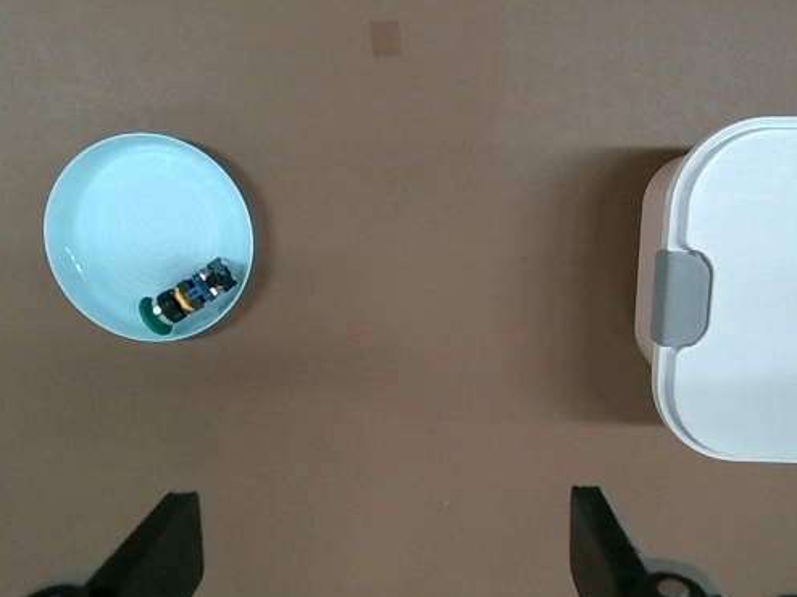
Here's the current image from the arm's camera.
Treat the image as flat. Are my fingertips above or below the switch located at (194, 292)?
Below.
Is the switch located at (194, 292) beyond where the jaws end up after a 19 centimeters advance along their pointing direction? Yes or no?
Yes.
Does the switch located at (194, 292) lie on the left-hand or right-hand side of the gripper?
left
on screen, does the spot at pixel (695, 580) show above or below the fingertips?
Below.
